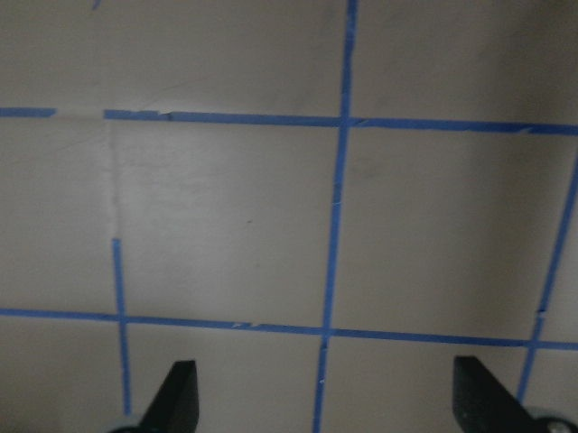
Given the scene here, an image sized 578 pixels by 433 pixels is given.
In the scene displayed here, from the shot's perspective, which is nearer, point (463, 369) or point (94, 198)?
point (463, 369)

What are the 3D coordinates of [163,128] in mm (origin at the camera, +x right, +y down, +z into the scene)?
(-133, -92, 438)

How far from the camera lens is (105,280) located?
494 millimetres

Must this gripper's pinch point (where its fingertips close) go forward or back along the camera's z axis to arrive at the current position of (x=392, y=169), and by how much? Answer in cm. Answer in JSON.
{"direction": "forward", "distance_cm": 27.3}

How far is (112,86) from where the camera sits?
1.408 ft

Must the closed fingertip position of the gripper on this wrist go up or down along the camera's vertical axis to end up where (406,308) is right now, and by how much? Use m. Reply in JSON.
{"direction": "down", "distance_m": 0.046}

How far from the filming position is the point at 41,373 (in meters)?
0.540

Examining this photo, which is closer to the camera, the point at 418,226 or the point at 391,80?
the point at 391,80

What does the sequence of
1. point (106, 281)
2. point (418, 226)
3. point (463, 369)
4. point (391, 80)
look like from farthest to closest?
point (106, 281), point (418, 226), point (391, 80), point (463, 369)

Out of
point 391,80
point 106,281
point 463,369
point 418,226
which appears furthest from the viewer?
point 106,281

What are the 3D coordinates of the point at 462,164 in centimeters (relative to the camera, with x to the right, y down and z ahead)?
(17.5, -5.3, 42.7)

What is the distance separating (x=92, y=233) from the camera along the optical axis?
1.567 ft

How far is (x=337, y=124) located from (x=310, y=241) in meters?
0.128

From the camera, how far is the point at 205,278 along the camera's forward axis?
19.07 inches

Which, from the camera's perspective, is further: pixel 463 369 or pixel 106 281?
pixel 106 281

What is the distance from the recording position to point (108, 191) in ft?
1.516

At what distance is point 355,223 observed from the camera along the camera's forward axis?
453mm

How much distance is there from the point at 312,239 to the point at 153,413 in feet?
1.166

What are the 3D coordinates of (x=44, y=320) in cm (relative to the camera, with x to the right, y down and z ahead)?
(-30.3, 12.9, 51.6)

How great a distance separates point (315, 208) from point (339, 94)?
0.120 m

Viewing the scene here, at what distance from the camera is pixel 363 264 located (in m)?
0.466

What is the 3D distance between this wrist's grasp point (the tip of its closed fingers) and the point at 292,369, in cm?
37.3

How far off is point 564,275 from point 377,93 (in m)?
0.284

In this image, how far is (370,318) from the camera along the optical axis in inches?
19.06

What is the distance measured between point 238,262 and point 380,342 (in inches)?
7.48

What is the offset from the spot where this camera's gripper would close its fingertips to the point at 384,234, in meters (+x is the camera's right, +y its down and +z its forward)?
(0.089, -0.038, 0.294)

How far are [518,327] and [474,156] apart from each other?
20.7 cm
